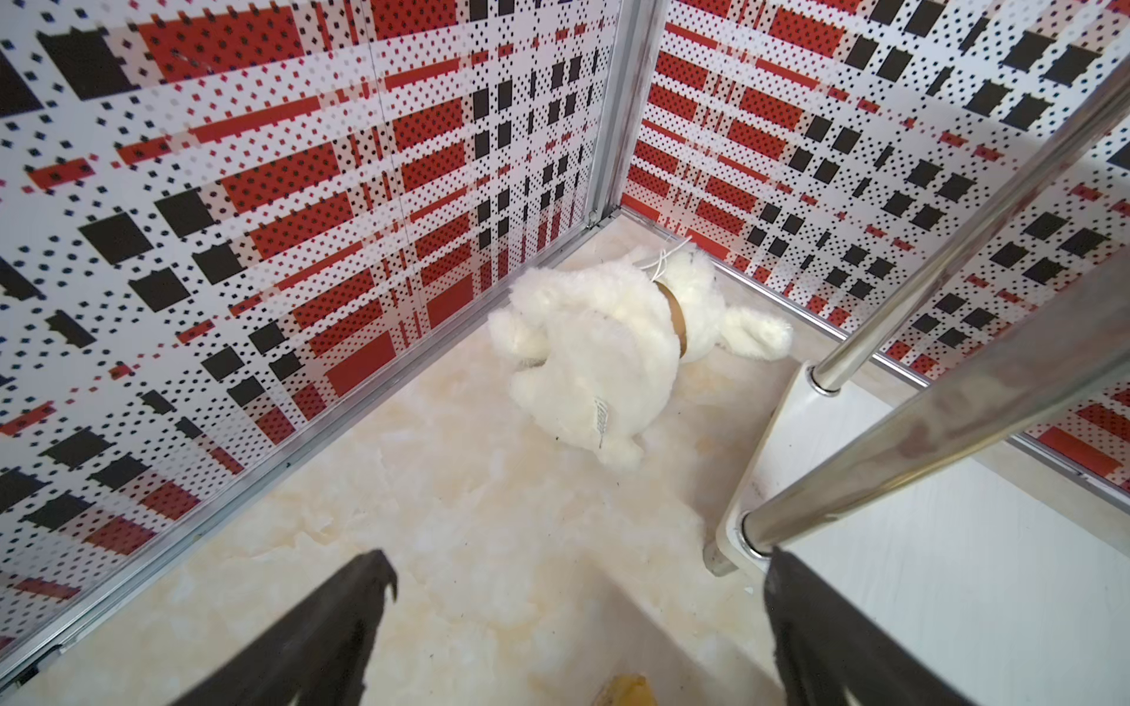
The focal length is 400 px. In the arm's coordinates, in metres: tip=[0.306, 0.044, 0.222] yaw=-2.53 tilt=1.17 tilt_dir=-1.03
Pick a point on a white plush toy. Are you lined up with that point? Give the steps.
White plush toy: at (602, 329)
Going straight down, the gripper lands at: (516, 653)
Gap right in the picture: about 0.040 m
Gap up in the picture: about 0.167 m
Picture right, in the arm's axes = (cos(yaw), sin(yaw)) = (cos(-2.53), sin(-2.53)) = (-0.819, -0.574)
Picture up, in the arm's axes = (-sin(yaw), cos(yaw)) = (0.574, -0.819)
Move = gap right * picture right + gap up * picture up = 0.040 * (-0.819, -0.574) + 0.167 * (0.574, -0.819) = (0.063, -0.160) m
Goal = tip + move = (0.306, 0.044) + (0.063, -0.160) = (0.369, -0.116) m
Distance to move = sqrt(0.063^2 + (-0.160)^2) = 0.172 m
Lined up (within 0.02 m)? 0.172 >= 0.02, so no
